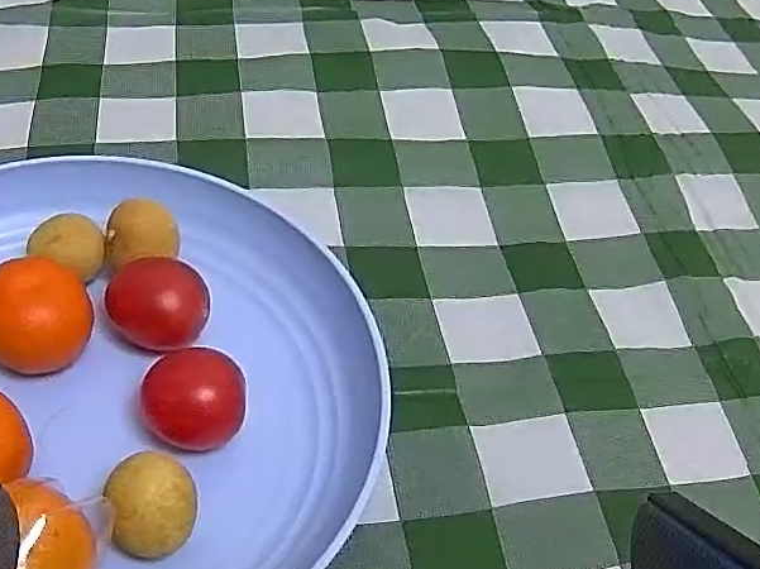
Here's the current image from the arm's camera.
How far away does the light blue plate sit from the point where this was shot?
0.268 m
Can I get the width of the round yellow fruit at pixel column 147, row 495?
0.024 m
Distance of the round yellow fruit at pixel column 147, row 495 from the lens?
0.242 m
